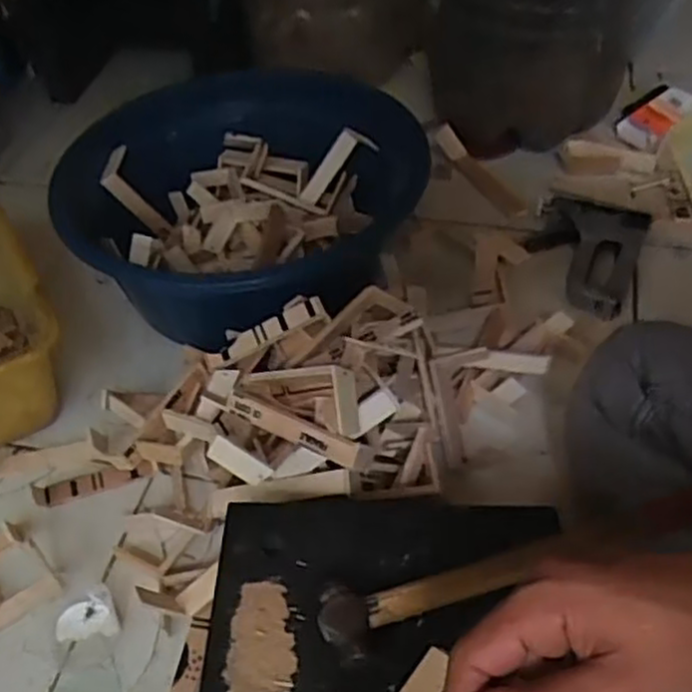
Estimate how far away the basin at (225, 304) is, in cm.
77.1
